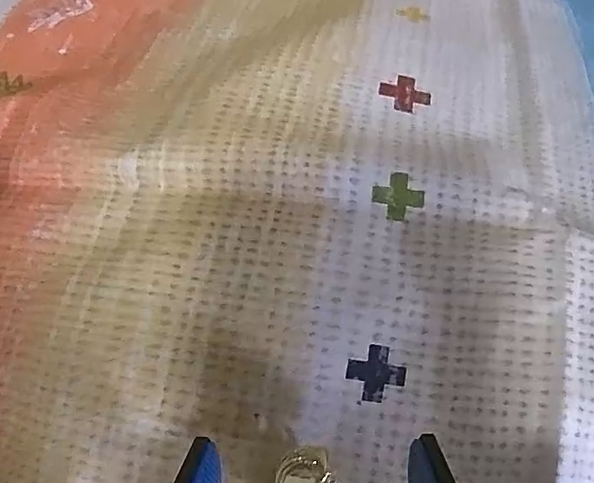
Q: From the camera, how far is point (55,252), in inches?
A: 6.7 in
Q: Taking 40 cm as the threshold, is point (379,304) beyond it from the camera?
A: No
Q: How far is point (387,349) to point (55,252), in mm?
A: 117 mm
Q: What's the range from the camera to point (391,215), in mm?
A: 164 mm
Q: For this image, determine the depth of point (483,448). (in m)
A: 0.124 m
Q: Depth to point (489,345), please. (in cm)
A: 13.8 cm
